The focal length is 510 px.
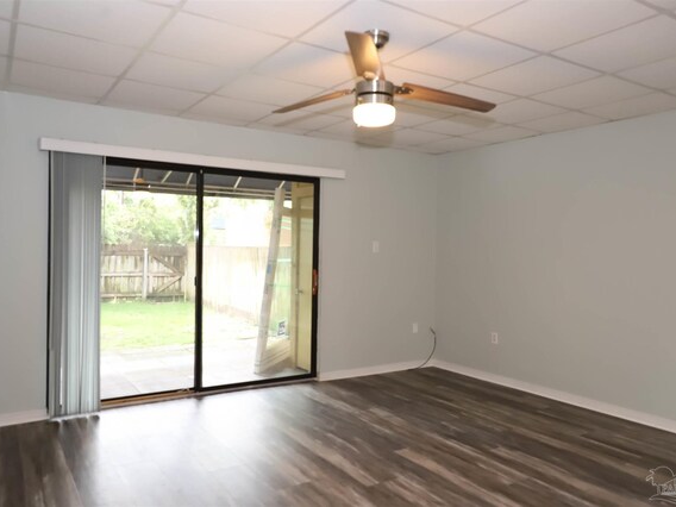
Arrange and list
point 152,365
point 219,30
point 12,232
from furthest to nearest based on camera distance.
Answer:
1. point 152,365
2. point 12,232
3. point 219,30

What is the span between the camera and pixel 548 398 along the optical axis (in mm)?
4840

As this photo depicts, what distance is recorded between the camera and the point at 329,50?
116 inches

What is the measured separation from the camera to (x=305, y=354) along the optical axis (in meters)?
5.36

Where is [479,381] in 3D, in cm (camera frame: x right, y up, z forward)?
(149, -135, 543)

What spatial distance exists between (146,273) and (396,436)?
8.34 ft

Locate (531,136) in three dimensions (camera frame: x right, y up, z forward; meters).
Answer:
(1.90, 1.15, 5.04)

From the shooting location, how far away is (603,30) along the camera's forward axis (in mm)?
2649

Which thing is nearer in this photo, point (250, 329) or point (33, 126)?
point (33, 126)

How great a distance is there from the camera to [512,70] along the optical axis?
3.23 m

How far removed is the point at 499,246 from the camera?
214 inches

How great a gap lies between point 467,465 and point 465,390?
181 centimetres

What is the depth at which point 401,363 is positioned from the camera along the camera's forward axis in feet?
19.3

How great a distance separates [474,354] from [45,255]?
4.30m

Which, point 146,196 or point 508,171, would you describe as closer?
point 146,196

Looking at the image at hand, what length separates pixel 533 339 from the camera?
5058 millimetres

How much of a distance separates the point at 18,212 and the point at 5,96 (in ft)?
2.82

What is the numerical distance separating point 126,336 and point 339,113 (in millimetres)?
2732

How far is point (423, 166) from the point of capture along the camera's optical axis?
19.9 ft

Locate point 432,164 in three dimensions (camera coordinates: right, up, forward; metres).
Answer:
(1.13, 1.06, 6.14)

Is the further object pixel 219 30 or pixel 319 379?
pixel 319 379

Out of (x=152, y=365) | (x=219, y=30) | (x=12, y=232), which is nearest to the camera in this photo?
(x=219, y=30)

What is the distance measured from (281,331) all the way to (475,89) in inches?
118
